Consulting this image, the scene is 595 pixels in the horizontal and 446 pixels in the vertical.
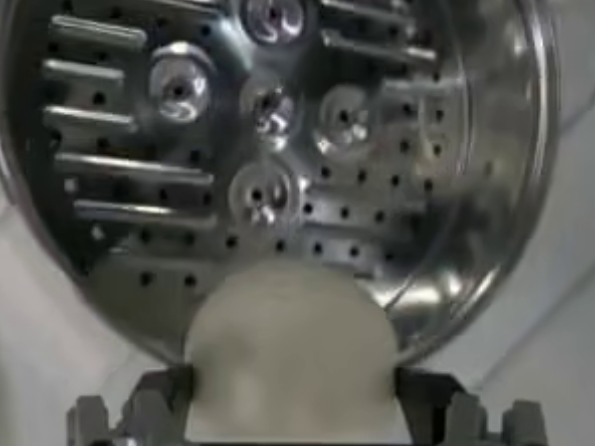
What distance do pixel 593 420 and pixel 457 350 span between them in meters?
0.170

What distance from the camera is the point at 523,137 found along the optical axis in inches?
15.27

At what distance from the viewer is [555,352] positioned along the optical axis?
25.68 inches

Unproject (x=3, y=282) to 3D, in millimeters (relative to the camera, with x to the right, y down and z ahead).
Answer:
(-205, 41, 446)

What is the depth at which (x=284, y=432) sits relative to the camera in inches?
8.84

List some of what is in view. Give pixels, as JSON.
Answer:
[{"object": "empty perforated tray", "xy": [258, 115]}, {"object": "baozi", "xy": [288, 348]}]

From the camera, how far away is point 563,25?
0.681 m

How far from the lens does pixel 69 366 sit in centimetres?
46.5

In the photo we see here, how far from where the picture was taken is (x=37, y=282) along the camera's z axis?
457 mm

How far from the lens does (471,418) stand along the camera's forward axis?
0.179 meters

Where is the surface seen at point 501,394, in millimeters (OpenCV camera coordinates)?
(190, 161, 623)

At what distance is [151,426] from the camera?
0.540 feet
